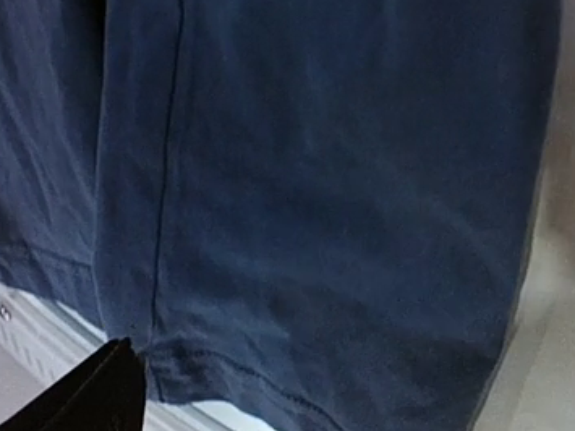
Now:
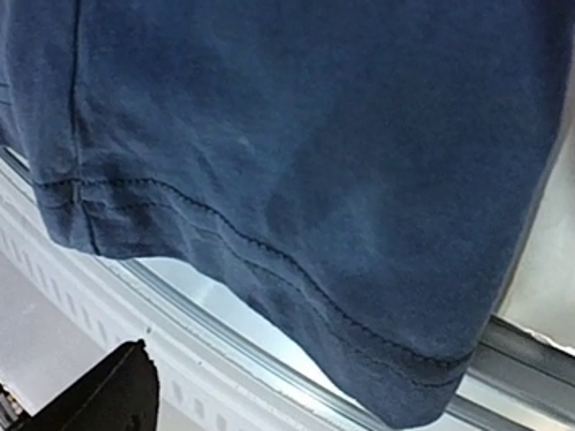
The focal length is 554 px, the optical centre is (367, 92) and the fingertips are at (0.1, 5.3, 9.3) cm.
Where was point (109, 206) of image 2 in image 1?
[174, 370]
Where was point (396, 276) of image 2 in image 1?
[398, 425]
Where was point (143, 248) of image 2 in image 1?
[197, 396]
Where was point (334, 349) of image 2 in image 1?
out of view
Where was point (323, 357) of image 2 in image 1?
out of view
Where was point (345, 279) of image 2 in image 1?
[363, 426]
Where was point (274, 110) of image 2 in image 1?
[312, 324]
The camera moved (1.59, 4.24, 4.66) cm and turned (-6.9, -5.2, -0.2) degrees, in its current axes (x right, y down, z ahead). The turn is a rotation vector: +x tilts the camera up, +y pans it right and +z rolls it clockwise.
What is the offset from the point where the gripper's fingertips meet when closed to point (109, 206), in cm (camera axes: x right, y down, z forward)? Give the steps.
In image 1: (174, 370)
Lens distortion: large, but it has little effect on this depth
Without the rotation = (174, 370) rotated by (6.9, 5.2, 0.2) degrees = (236, 284)
Disparity in x = 236 − 109 = 127 px
Pixels from centre = 236 − 367 = -131 px
Depth = (focal length × move right − pixels from centre × move ahead) ÷ disparity = (554 × 1.59 − (-131) × 4.66) ÷ 127 = (880.86 − (-610.46)) ÷ 127 = 1491.32 ÷ 127 = 11.7 cm
Right of the camera ≈ -6.0 cm
Down from the camera ≈ 2.6 cm
Offset = (right, down, depth) − fingertips = (-6.0, 2.6, 11.7) − (0.1, 5.3, 9.3) = (-6.1, -2.7, 2.4) cm
Would closing now pinch that exact spot? no
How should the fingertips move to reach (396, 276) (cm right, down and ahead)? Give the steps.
In image 1: (398, 425)
Lens distortion: too large to triangulate
Estimated depth ≈ 9.8 cm
Right of the camera = (x − centre x) × depth ÷ focal length = (396 − 367) × 9.8 ÷ 554 = 0.5 cm
Down from the camera = (y − centre y) × depth ÷ focal length = (276 − 92) × 9.8 ÷ 554 = 3.3 cm
Offset = (right, down, depth) − fingertips = (0.5, 3.3, 9.8) − (0.1, 5.3, 9.3) = (0.4, -2.0, 0.5) cm
Would closing now pinch that exact spot? maybe
